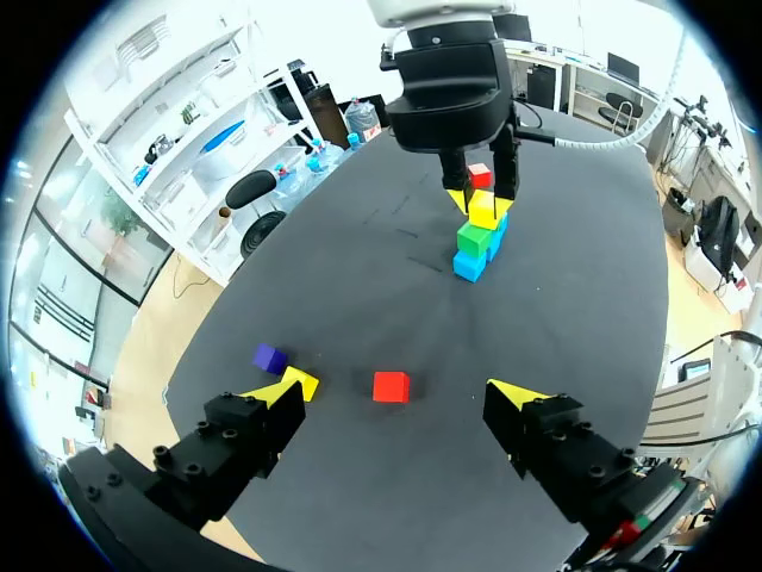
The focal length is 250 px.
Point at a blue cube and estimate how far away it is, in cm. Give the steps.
Position in the image: (469, 267)
Opposite edges: (453, 265), (483, 268)
Span in the image = √((483 - 453)² + (268 - 265)²) = 30 px
Physical span ≈ 3.6 cm
Distance from the camera = focal length · physical span / span in the image = 250 · 3.6 / 30 = 30.0 cm
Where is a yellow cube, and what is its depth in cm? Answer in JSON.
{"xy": [482, 205], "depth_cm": 23.8}
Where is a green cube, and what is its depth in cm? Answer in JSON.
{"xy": [474, 238], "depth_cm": 25.6}
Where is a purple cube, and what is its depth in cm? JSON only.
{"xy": [268, 358], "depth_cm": 27.9}
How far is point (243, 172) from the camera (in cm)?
113.8
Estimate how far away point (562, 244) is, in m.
0.290
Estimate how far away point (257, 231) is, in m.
1.121
